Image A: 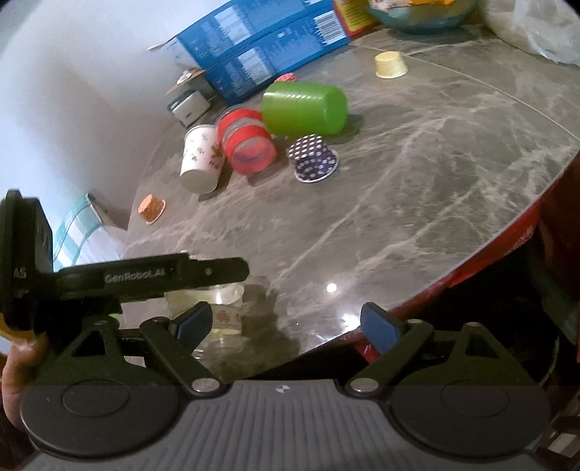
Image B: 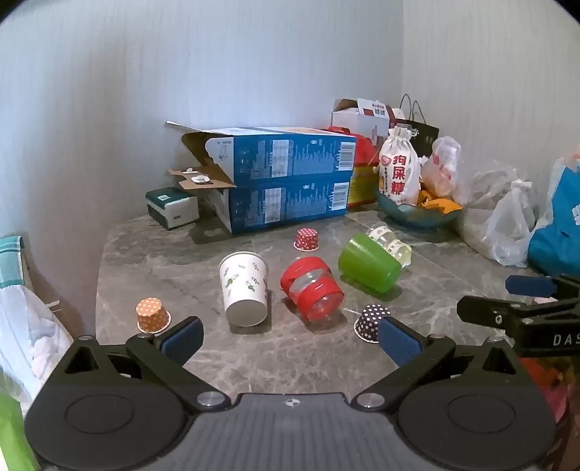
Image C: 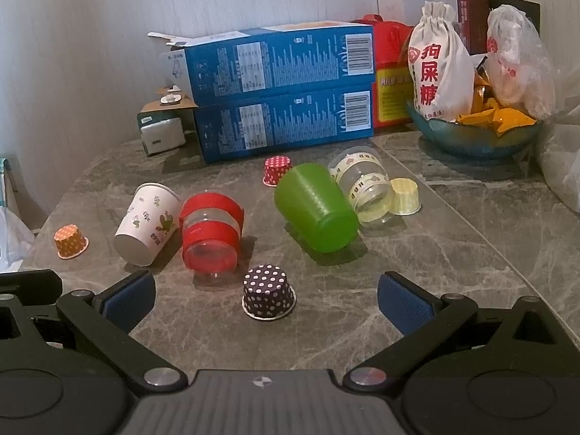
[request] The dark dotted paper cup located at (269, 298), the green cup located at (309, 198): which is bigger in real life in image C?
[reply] green cup
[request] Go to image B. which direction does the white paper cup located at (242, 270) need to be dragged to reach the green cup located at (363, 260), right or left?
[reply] right
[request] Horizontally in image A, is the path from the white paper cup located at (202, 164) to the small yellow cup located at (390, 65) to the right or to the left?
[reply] right
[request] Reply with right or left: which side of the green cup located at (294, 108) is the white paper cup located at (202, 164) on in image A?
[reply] left
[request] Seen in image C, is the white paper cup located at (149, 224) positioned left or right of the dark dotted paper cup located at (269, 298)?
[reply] left
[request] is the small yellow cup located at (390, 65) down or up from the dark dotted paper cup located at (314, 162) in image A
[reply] up
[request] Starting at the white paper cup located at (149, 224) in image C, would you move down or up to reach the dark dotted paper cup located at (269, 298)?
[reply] down
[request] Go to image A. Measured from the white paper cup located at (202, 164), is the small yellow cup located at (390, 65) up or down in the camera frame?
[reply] up
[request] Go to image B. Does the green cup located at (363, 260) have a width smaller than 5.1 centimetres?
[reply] no
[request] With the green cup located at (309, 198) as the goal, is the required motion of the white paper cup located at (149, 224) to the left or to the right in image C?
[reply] right
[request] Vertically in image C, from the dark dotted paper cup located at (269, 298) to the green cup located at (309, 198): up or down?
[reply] up
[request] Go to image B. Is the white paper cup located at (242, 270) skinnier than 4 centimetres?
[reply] no
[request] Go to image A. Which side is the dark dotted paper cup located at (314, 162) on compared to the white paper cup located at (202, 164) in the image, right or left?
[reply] right
